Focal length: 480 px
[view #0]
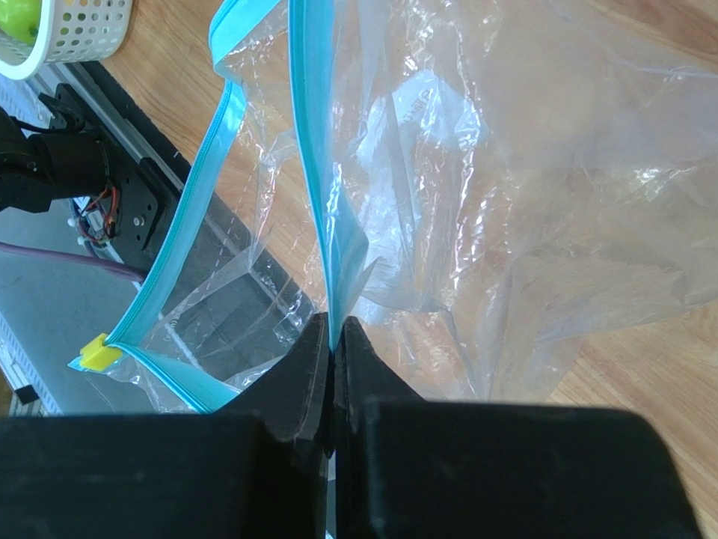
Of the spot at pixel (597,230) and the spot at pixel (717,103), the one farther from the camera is the spot at pixel (597,230).
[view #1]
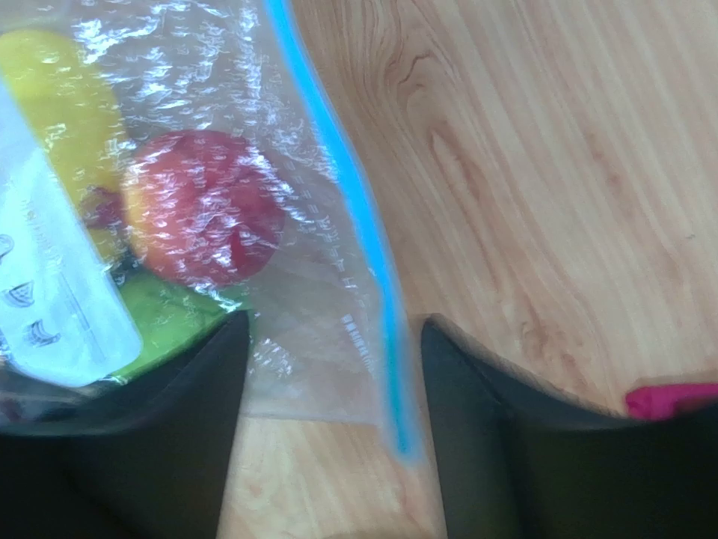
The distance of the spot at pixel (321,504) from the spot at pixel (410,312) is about 12.7 centimeters.
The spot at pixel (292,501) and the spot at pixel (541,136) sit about 26.3 centimeters from each other.
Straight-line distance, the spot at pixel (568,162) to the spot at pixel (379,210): 11.5 centimeters.
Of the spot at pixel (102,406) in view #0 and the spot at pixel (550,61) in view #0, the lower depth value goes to the spot at pixel (550,61) in view #0.
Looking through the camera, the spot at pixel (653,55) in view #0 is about 22.9 centimeters away.
